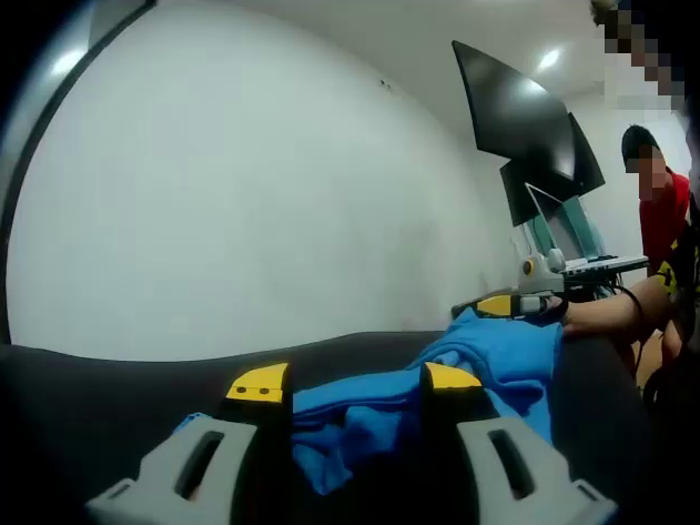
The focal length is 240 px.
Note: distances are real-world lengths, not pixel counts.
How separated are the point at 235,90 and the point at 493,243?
2442 millimetres

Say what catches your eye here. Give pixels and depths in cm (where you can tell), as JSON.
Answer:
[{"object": "blue cloth", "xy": [376, 428], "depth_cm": 9.6}, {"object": "dark worktop", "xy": [104, 395]}]

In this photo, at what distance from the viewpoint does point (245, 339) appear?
53.1 cm

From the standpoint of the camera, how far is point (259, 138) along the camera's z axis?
646 mm

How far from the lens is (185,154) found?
480mm

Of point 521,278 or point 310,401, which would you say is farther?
point 521,278

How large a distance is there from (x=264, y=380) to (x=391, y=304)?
0.847 m

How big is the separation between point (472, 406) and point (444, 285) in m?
1.251

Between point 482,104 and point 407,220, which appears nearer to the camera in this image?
point 482,104

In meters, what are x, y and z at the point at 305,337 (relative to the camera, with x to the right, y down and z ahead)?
(-0.128, 0.218, 0.646)

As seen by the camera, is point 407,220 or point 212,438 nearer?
point 212,438

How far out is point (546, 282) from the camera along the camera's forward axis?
0.845 feet

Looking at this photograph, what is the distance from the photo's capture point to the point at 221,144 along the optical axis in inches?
21.94

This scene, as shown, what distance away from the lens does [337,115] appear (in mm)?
911

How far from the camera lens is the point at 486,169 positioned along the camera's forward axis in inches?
83.75

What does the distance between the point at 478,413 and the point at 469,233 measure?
1.835 m

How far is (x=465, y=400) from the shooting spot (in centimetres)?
7.0

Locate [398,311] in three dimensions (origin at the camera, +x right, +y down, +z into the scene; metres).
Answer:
(0.199, 0.199, 0.929)
